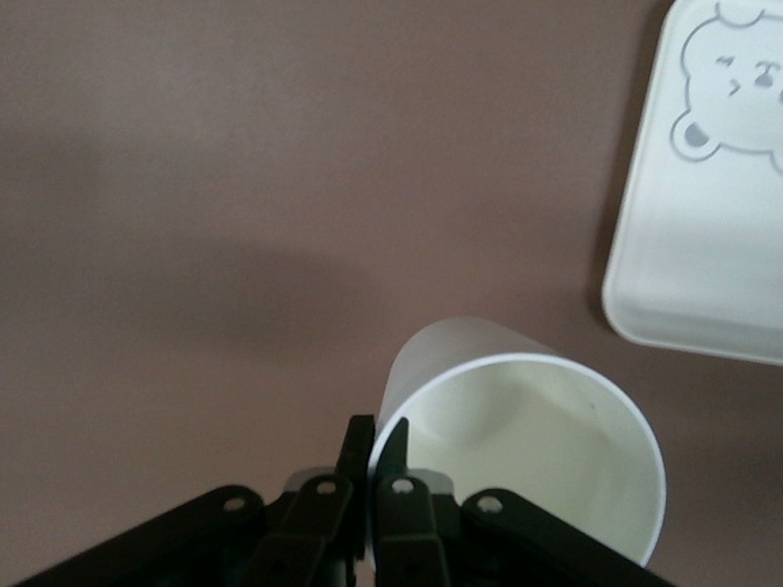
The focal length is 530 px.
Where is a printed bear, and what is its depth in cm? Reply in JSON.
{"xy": [764, 76], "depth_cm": 31.0}
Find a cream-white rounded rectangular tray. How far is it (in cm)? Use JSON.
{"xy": [725, 263], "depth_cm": 33.3}
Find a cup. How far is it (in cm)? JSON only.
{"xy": [504, 413], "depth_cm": 21.0}
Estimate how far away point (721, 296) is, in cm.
33.8
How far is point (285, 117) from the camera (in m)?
0.328
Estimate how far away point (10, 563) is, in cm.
40.4
